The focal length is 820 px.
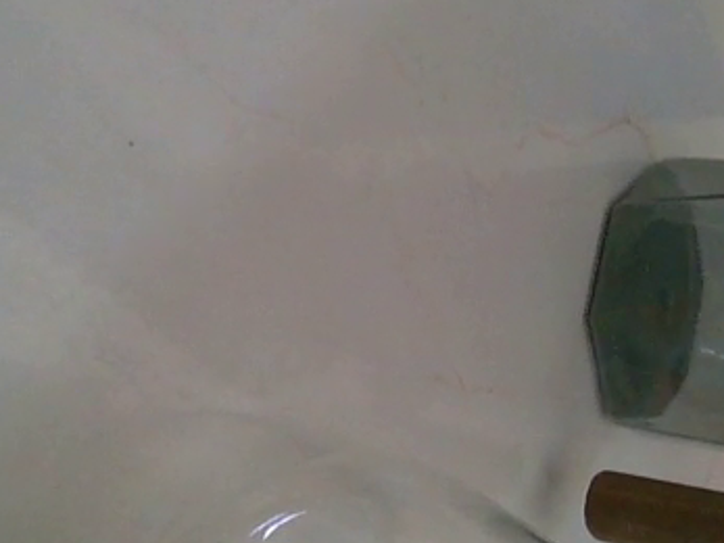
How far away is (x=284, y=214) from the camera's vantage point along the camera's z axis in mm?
158

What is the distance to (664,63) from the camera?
28.3cm

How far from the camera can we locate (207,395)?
14.6cm

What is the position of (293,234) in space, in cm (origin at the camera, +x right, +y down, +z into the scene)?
(-1.4, -0.7, 16.0)

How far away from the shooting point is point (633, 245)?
25.0 cm

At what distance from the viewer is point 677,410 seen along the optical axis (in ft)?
0.818

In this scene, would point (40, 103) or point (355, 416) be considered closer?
point (40, 103)

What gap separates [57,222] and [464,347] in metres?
0.113

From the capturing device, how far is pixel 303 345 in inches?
6.47

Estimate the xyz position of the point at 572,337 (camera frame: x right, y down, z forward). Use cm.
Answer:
(6.1, 1.9, 24.7)

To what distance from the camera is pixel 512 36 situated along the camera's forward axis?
0.702 ft

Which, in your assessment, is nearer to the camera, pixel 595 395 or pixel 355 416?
pixel 355 416

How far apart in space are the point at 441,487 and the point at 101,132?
12.2cm

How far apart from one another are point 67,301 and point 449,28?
0.372ft

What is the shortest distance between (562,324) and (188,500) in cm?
13.4

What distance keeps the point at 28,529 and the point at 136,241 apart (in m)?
0.049

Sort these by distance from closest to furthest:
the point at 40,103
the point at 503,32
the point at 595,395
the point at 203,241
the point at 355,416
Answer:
the point at 40,103
the point at 203,241
the point at 355,416
the point at 503,32
the point at 595,395

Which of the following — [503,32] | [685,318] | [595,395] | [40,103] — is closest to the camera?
[40,103]

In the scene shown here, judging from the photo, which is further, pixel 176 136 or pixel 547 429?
pixel 547 429

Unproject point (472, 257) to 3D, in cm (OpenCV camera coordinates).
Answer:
(2.7, -0.3, 20.6)

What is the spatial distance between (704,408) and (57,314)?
0.621ft

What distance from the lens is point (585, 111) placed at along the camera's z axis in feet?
0.801

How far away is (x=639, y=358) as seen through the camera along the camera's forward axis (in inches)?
9.76
